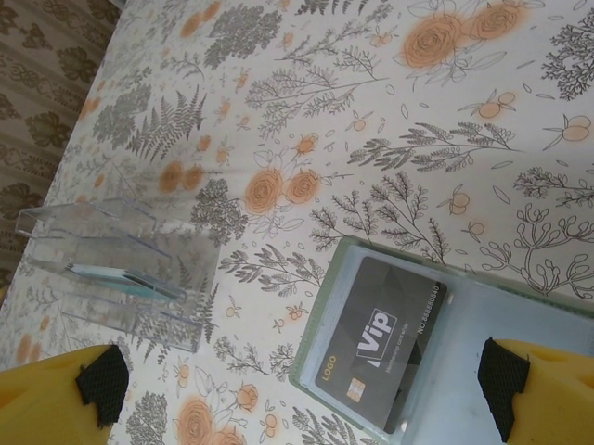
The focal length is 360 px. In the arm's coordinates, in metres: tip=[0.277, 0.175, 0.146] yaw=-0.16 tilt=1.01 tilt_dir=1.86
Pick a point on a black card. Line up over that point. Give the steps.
Black card: at (385, 342)
Where the gripper would land: (439, 370)
Offset right in the image ≈ -0.028 m
Offset up in the image ≈ 0.017 m
Image right, in the arm's axes = (cos(yaw), sin(yaw)) = (cos(-0.16), sin(-0.16)) = (0.987, -0.159)
Image up, in the arm's axes = (-sin(yaw), cos(yaw)) = (0.159, 0.987)
Move = offset right × image right + offset up × image up = -0.028 × (0.987, -0.159) + 0.017 × (0.159, 0.987) = (-0.025, 0.021) m
Target = tip + move = (0.277, 0.175) + (-0.025, 0.021) = (0.252, 0.196) m
Distance to move = √((-0.025)² + 0.021²) = 0.033 m
Lined up before moving (within 0.02 m)? 0.033 ≥ 0.02, so no
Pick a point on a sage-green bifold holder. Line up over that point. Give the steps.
Sage-green bifold holder: at (320, 315)
Where the gripper would land: (439, 370)
Offset right in the image ≈ -0.070 m
Offset up in the image ≈ 0.036 m
Image right, in the arm's axes = (cos(yaw), sin(yaw)) = (cos(-0.16), sin(-0.16)) = (0.987, -0.159)
Image up, in the arm's axes = (-sin(yaw), cos(yaw)) = (0.159, 0.987)
Move = offset right × image right + offset up × image up = -0.070 × (0.987, -0.159) + 0.036 × (0.159, 0.987) = (-0.063, 0.047) m
Target = tip + move = (0.277, 0.175) + (-0.063, 0.047) = (0.214, 0.222) m
Distance to move = √((-0.063)² + 0.047²) = 0.079 m
Lined up before moving (within 0.02 m)? 0.079 ≥ 0.02, so no
